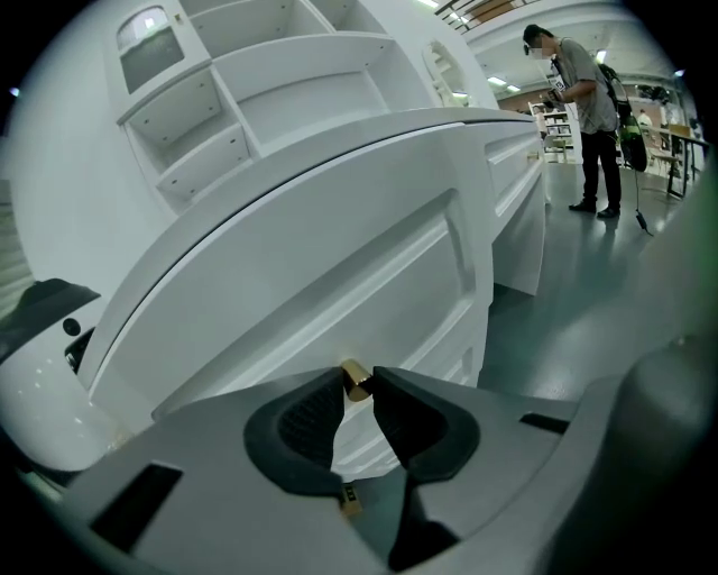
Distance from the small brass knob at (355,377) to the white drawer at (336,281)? roughly 6.8 centimeters
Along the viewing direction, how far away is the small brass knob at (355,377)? roughly 10.9 centimeters
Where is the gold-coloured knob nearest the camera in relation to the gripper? The gold-coloured knob is between the tips of the gripper's black fingers.
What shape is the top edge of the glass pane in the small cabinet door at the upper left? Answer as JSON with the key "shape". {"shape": "arched"}
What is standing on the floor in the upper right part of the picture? A person wearing a cap
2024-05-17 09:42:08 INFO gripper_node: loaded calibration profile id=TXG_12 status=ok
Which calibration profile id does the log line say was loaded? TXG_12
